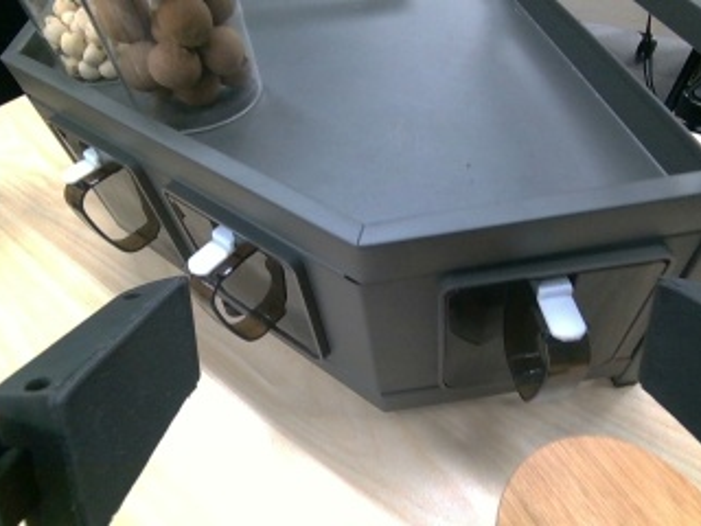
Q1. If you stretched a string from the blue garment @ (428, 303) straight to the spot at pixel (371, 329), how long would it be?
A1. not in the image

Q2. What's the depth to the spot at pixel (493, 382)?
A2. 8.2 in

Q3. Depth of the white clip @ (557, 307) from the viewer?
A3. 5.9 in

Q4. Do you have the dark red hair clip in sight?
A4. nope

Q5. The spot at pixel (154, 384) to the spot at pixel (270, 51), how far?
A5. 9.8 in

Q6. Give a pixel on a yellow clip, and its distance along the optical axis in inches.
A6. not in view

